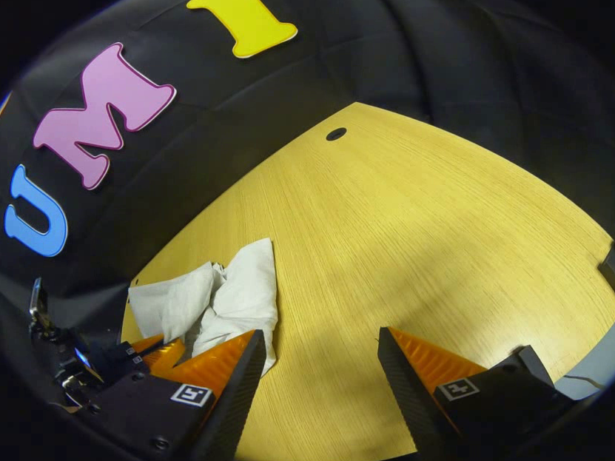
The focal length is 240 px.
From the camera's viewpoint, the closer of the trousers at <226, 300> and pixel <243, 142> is the trousers at <226, 300>.
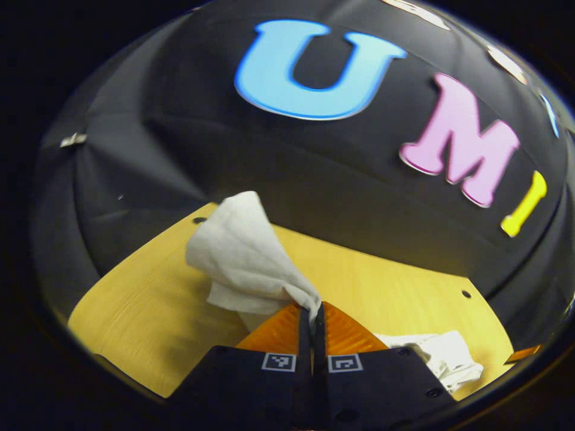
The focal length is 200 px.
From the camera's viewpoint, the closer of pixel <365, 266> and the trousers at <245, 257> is the trousers at <245, 257>.
